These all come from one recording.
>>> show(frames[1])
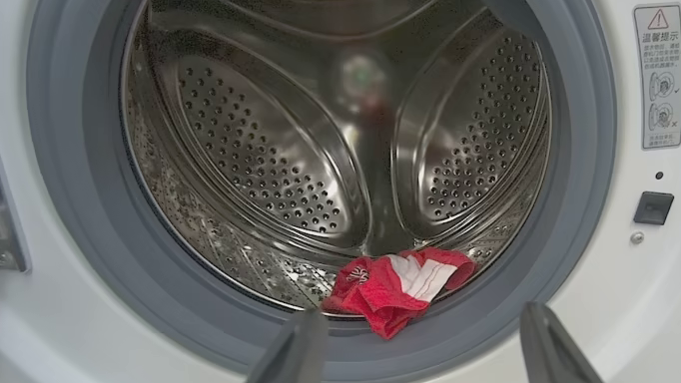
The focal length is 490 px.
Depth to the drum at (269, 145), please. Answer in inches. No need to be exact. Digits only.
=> 28
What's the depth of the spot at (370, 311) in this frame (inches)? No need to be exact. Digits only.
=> 15
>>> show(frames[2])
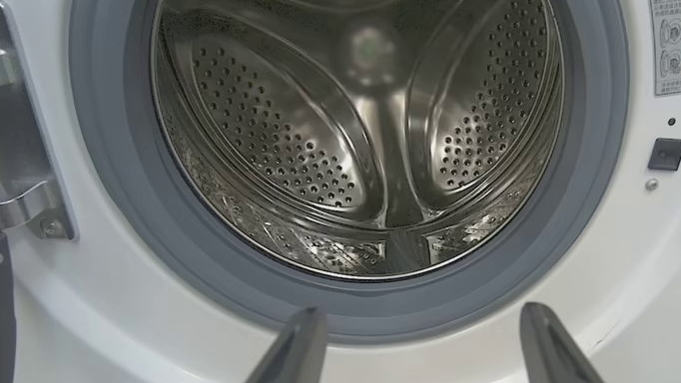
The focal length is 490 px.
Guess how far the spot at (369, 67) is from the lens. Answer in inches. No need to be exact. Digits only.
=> 26
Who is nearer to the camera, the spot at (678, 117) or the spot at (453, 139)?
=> spot at (678, 117)
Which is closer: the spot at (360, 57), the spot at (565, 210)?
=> spot at (565, 210)
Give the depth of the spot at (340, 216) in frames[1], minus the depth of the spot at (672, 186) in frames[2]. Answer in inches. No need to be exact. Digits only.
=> 16
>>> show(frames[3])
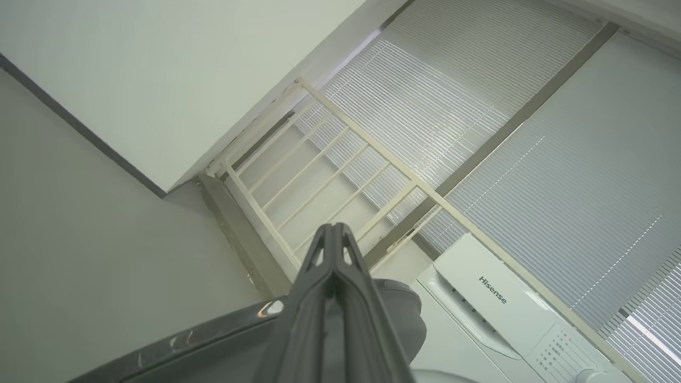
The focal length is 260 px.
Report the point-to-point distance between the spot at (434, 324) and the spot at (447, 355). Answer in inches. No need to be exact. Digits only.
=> 2
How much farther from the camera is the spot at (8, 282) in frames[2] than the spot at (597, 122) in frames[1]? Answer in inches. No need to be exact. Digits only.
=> 2
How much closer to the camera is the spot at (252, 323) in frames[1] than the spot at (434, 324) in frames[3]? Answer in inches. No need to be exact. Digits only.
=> 3
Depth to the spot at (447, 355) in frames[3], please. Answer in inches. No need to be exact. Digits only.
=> 18
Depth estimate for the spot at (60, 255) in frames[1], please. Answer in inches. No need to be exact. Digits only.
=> 14
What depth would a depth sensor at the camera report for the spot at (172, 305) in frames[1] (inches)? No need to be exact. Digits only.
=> 14
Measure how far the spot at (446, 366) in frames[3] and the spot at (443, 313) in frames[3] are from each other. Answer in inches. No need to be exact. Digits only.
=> 3
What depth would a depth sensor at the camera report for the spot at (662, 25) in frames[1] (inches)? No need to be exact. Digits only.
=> 10
